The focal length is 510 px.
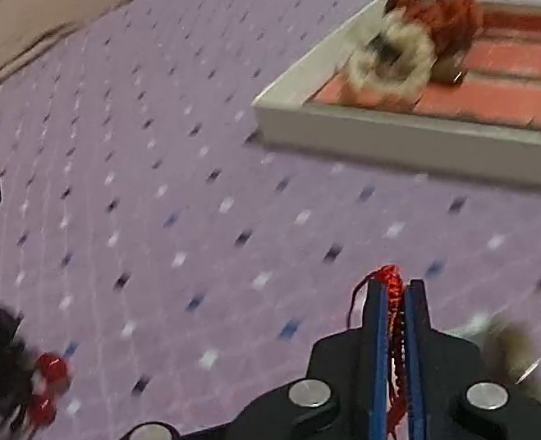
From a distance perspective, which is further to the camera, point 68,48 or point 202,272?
point 68,48

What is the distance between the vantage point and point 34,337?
0.260 meters

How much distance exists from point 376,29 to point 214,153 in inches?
6.34

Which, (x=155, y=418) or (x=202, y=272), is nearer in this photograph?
(x=155, y=418)

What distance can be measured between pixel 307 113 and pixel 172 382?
0.603 ft

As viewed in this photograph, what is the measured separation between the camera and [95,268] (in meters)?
0.291

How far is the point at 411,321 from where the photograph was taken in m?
0.097

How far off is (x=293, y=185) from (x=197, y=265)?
0.261ft

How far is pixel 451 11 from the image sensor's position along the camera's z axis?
378 millimetres

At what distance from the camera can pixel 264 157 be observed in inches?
13.48

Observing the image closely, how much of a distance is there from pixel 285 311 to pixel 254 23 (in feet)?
1.466

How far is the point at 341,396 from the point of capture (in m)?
0.077

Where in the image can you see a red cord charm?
[383, 281]

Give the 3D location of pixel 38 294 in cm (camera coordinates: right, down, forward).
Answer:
(-14.4, 4.7, 28.6)

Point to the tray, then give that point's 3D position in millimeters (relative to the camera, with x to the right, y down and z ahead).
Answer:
(470, 149), at (110, -38, 263)

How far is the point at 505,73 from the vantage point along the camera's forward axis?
0.359 metres

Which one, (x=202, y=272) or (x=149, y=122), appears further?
(x=149, y=122)

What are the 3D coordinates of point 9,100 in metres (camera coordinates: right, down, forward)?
(-0.353, -0.143, 0.596)

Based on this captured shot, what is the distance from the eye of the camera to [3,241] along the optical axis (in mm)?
333
